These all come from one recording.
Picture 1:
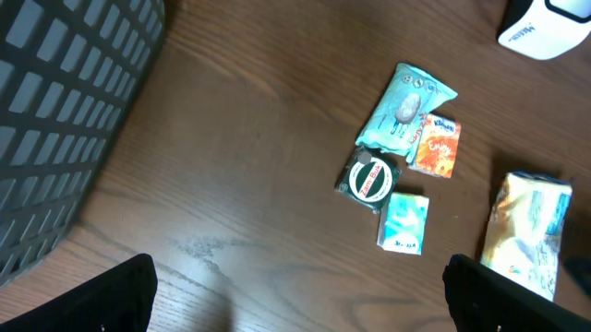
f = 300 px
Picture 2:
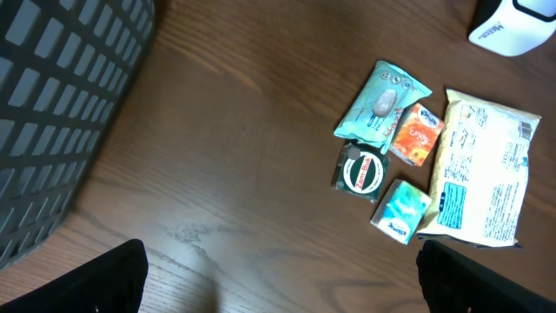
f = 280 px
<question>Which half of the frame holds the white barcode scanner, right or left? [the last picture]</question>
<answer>right</answer>
